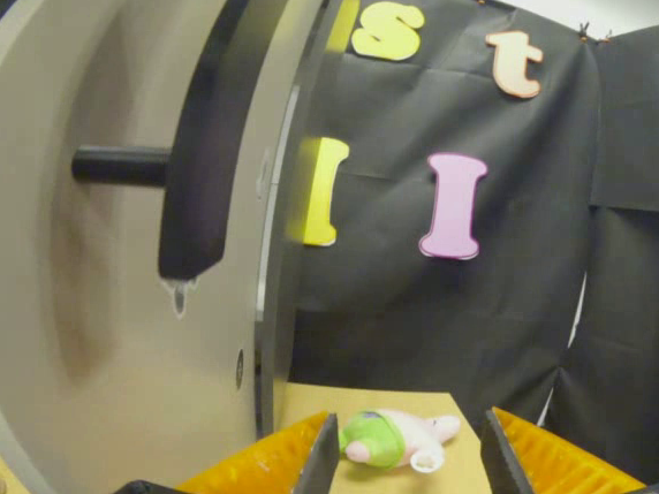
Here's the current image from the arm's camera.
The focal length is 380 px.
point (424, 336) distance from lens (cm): 95.9
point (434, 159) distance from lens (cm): 91.6
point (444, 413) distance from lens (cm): 74.4
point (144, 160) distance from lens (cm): 6.3
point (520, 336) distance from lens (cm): 94.7
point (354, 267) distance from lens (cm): 93.2
